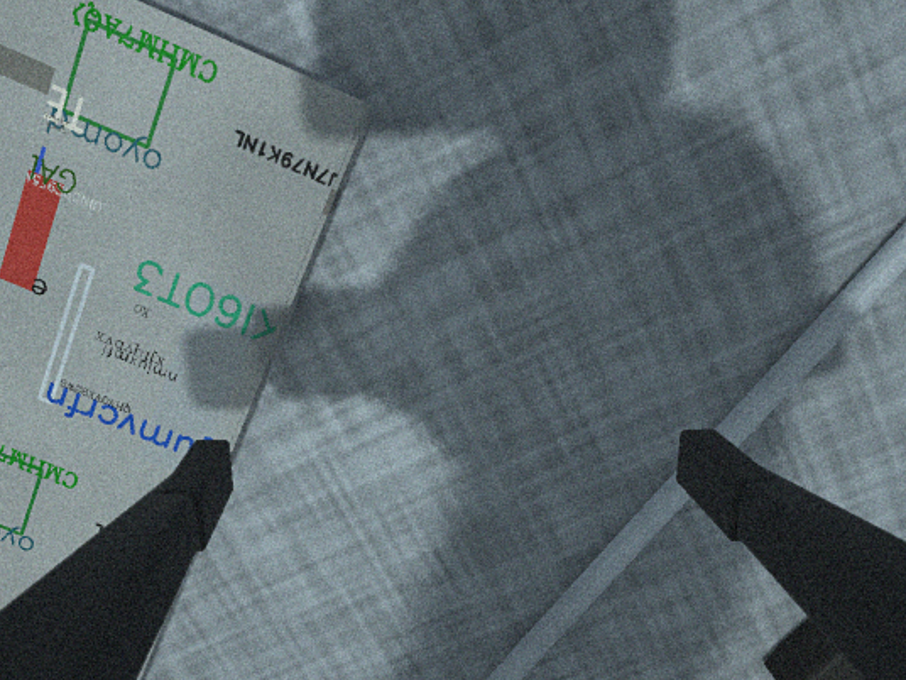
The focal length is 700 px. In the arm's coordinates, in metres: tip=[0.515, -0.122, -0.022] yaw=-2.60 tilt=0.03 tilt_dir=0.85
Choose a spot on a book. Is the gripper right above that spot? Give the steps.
Book: pixel (41, 274)
Where the gripper would land: (439, 370)
Offset right in the picture ≈ -0.083 m
Offset up in the picture ≈ 0.027 m
Picture right, in the arm's axes = (cos(yaw), sin(yaw)) = (cos(-2.60), sin(-2.60)) = (-0.857, -0.516)
Picture up, in the arm's axes = (-sin(yaw), cos(yaw)) = (0.516, -0.857)
Move = offset right * picture right + offset up * picture up = -0.083 * (-0.857, -0.516) + 0.027 * (0.516, -0.857) = (0.085, 0.020) m
New position = tip + move = (0.515, -0.122) + (0.085, 0.020) = (0.600, -0.102) m
Length of the move = sqrt(0.085^2 + 0.020^2) = 0.087 m
Lined up (within 0.02 m)? 0.087 >= 0.02, so no
